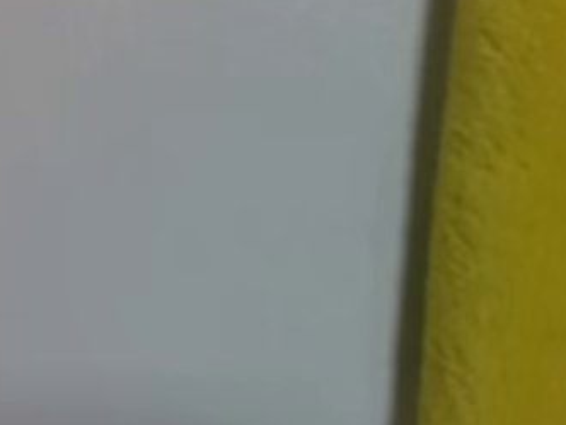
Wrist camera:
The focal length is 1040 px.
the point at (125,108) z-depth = 6.1 inches
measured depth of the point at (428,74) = 6.5 inches
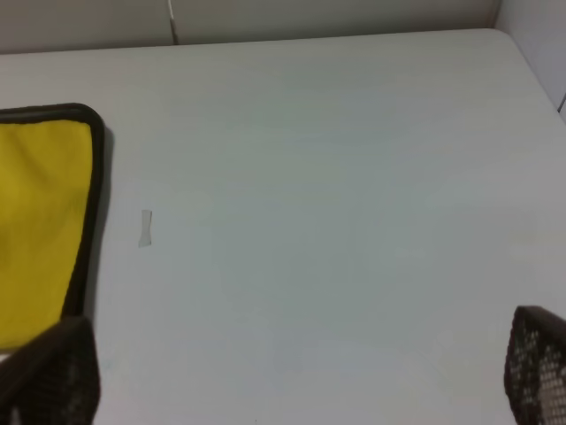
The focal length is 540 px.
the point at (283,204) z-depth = 20.2 inches
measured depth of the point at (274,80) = 25.4 inches
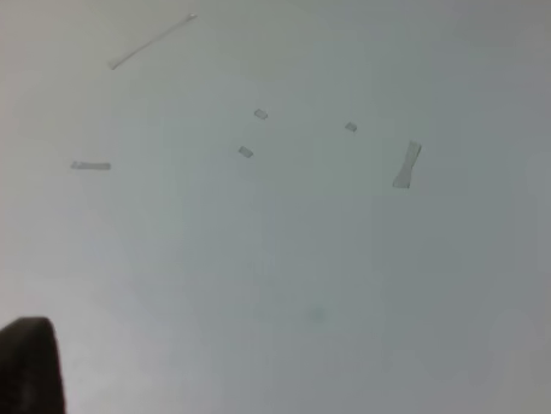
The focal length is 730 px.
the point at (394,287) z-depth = 17.3 inches
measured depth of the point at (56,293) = 18.0 inches
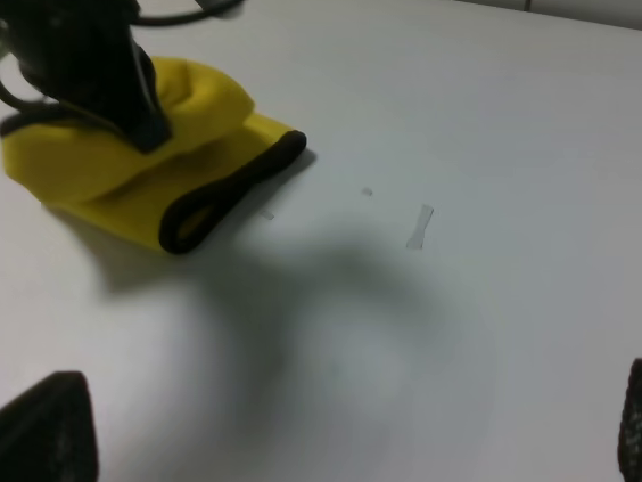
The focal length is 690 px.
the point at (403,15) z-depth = 27.0 inches
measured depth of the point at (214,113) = 18.9 inches
